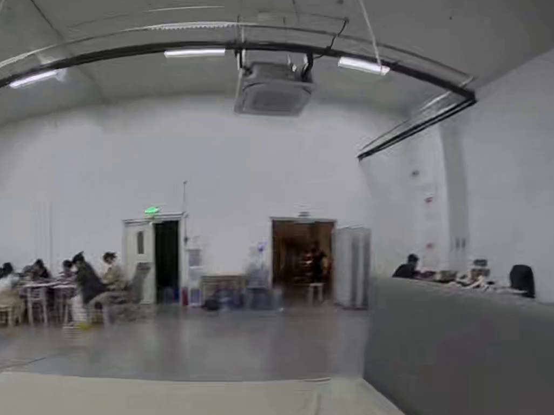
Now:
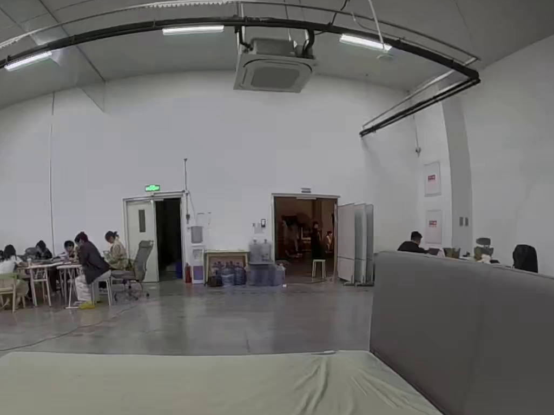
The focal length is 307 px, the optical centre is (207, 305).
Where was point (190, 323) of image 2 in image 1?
[186, 346]
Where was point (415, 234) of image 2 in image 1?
[412, 257]
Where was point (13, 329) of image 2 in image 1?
[8, 346]
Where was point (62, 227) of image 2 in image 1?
[61, 246]
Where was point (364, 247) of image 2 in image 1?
[361, 271]
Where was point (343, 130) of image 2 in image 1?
[340, 153]
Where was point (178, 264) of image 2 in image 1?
[175, 286]
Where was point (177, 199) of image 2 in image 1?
[175, 221]
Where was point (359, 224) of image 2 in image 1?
[356, 248]
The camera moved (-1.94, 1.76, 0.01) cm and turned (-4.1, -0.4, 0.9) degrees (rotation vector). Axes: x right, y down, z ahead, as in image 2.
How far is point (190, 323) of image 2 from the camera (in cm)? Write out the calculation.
In image 1: (186, 346)
Lens distortion: small
Corrected for the turn = (186, 346) rotated by (4.1, 0.4, -0.9) degrees = (189, 324)
Disparity in x = 189 − 190 = -1 px, too small to triangulate
Depth by eye ≈ 398.6 cm
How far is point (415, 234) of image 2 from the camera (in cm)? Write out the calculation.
In image 1: (412, 257)
Lens distortion: too large to triangulate
Depth by eye ≈ 462.2 cm
